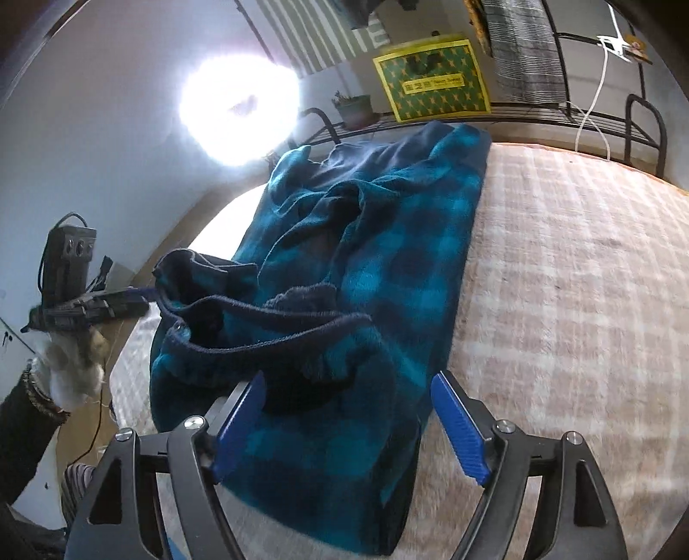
1. Where along the depth axis is the blue plaid fleece garment at (388, 267), counting from the camera?
20.6 cm.
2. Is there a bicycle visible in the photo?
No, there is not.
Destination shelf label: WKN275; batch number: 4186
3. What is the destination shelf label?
WKN275
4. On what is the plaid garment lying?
On the checked bed cover.
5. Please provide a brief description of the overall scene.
A blue and black plaid garment lies partly folded on a bed with a pale checked cover, with the two jaws of a gripper in the foreground. A bright round light shines near the wall, and a metal bed frame and a patterned green and yellow box or bag are visible in the background. At the left, a gloved hand is beside a dark handheld device.
